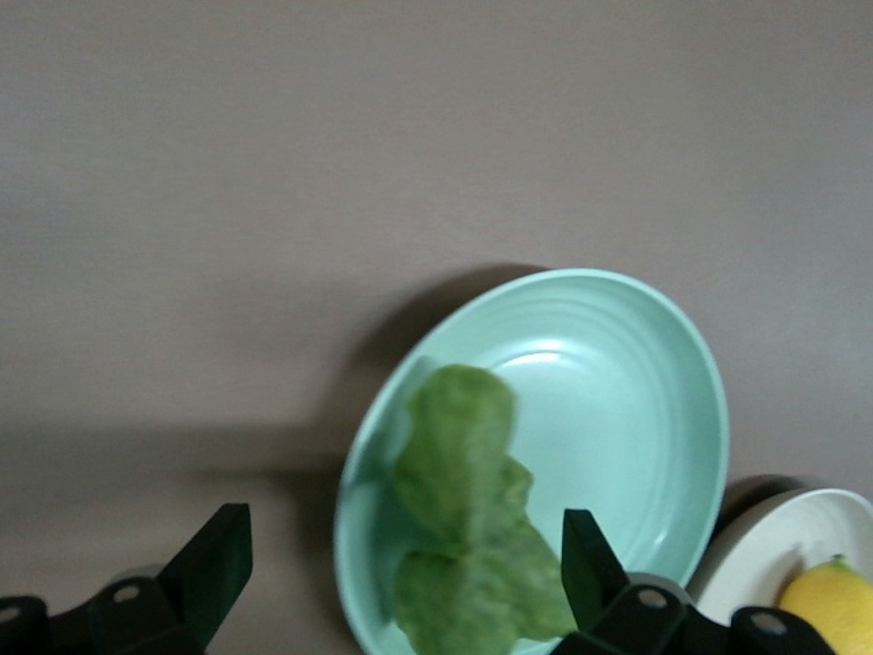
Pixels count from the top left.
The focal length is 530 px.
(1) In the gripper frame, how far must I translate up or down so I'm aligned with the lemon?
Solution: down 10.9 cm
(2) If the gripper moves 6 cm in the direction it points, is it still short of the green plate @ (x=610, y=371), or not? Answer yes or no.
Solution: yes
(3) how far do I still have to push forward to be even with the lemon
Solution: 14.5 cm
(4) Does the lemon lie left or right of the jaws?
Solution: right
(5) Align with the green plate: left or right?
Solution: right
